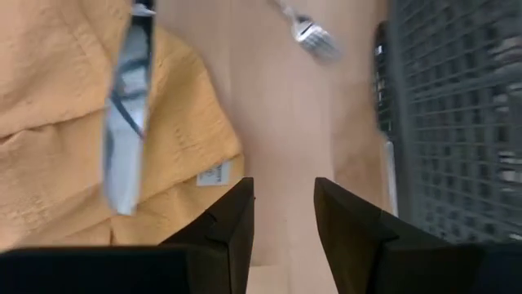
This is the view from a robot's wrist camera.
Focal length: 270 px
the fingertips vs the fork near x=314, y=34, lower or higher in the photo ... Lower.
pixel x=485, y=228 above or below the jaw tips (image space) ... Below.
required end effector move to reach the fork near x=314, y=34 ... 4 centimetres to the right, then 7 centimetres up, then 18 centimetres forward.
